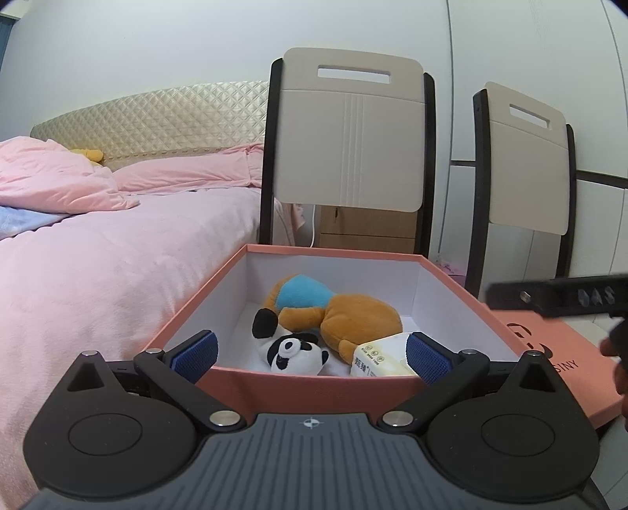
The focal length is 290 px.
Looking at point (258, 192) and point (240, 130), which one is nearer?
point (258, 192)

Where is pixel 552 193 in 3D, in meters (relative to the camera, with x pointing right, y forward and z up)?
(0.588, 0.525, 0.172)

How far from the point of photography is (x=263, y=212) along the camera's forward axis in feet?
1.822

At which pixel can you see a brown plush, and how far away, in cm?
(345, 310), 36.0 cm

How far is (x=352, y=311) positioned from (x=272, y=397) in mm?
208

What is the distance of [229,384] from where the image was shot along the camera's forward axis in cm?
16.3

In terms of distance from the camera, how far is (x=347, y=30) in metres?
1.144

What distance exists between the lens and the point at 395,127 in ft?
1.699

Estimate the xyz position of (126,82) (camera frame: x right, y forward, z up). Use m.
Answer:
(-1.031, 1.165, 1.011)

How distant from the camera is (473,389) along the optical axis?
0.243 ft

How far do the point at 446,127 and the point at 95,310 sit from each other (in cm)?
160.5

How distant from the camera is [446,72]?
119.6 cm

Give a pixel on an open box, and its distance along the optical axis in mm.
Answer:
(188, 310), 250 mm

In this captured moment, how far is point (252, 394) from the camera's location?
163 millimetres

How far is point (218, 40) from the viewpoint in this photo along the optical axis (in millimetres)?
1141

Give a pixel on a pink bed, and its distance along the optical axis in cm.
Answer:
(118, 251), 24.7 cm

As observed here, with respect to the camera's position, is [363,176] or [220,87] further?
[220,87]

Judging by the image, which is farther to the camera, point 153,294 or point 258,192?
point 258,192

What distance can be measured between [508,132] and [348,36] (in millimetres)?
1109

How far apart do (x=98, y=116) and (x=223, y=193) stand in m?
1.202

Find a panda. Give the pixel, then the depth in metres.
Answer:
(291, 353), 0.292 metres
